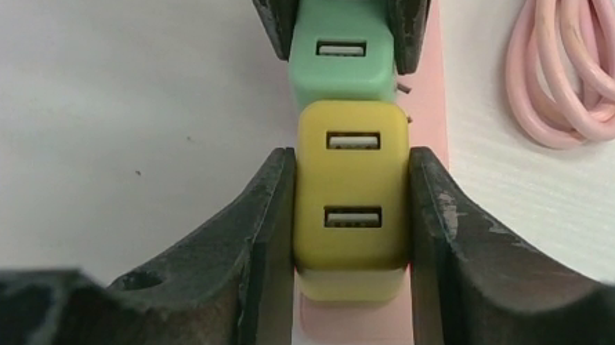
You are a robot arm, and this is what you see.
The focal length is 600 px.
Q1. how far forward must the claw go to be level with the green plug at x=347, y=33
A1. 2.4 centimeters

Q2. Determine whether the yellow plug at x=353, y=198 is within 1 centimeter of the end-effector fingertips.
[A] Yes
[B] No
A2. B

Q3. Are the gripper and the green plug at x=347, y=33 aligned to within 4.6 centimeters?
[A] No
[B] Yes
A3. B

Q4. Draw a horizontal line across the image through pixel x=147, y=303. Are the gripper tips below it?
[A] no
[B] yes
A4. A

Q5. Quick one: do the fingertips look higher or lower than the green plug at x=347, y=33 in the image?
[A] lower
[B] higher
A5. A

